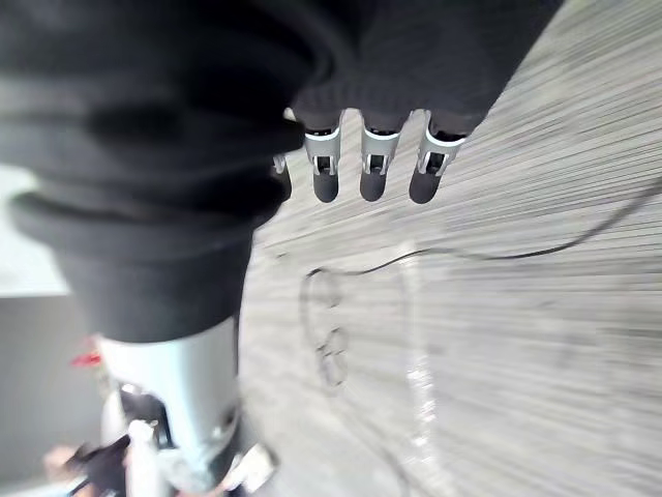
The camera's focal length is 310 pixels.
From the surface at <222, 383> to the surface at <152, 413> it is 39 mm.
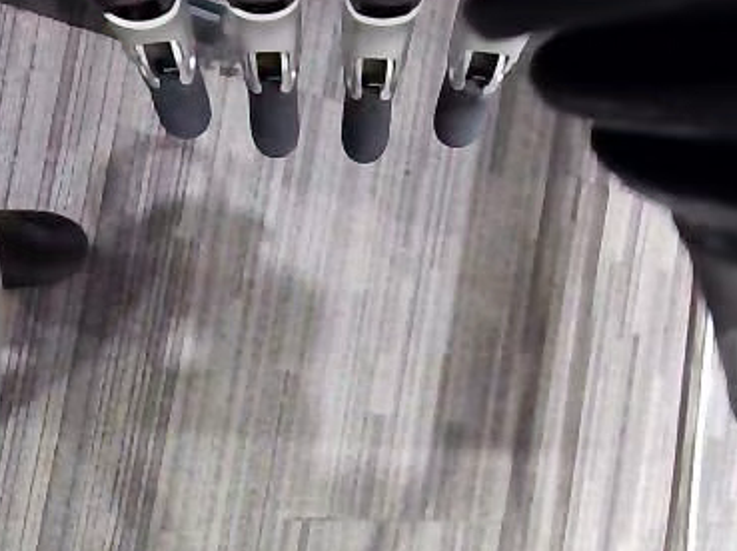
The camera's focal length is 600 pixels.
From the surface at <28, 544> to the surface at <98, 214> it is 301 mm.
